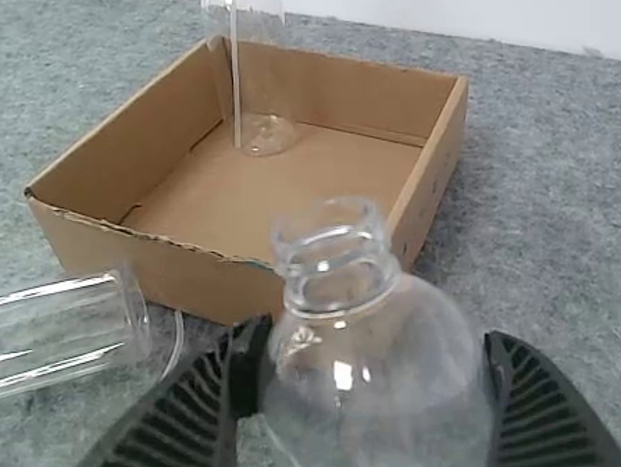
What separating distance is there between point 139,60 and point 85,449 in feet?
1.00

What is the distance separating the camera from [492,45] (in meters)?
0.46

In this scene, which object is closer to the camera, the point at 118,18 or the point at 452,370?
the point at 452,370

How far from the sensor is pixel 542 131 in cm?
37.6

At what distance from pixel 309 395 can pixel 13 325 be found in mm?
229

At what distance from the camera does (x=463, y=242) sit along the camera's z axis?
0.31 meters

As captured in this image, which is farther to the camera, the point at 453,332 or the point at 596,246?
the point at 596,246

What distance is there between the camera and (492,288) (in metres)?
0.29

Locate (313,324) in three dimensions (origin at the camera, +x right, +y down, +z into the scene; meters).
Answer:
(0.001, 0.016, 0.114)

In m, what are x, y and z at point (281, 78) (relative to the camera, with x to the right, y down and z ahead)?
(-0.017, -0.090, 0.365)

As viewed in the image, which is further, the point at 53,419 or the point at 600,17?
the point at 600,17

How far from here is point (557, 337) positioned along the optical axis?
0.27 m

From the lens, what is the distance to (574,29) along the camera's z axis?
43.1cm

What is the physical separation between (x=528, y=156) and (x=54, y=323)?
266mm

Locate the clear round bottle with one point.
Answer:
(370, 392)

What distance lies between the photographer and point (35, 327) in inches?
11.72

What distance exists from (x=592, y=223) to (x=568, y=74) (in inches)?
5.98

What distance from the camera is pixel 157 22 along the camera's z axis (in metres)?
0.51
